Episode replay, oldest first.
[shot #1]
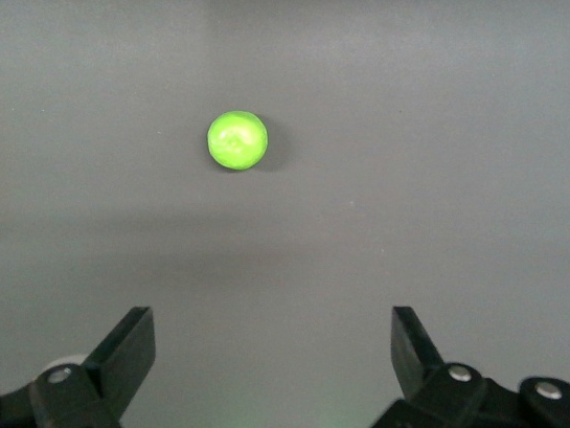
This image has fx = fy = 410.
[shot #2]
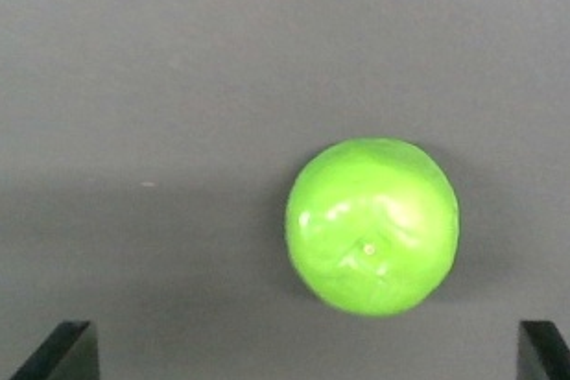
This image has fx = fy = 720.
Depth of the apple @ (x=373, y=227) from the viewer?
Roughly 28.7 cm from the viewpoint.
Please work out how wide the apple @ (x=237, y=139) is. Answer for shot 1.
7.7 cm, roughly.
